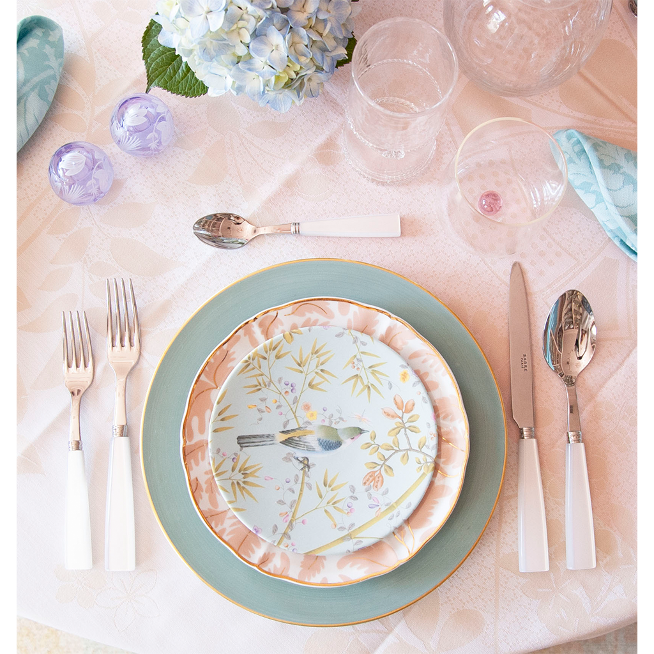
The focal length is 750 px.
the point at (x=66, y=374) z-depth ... 24.4in
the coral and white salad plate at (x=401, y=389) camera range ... 22.9in
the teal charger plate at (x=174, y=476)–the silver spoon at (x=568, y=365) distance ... 13.0in
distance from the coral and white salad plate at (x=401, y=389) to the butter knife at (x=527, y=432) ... 4.4in
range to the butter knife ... 23.8in
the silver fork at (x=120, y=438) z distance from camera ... 23.7in
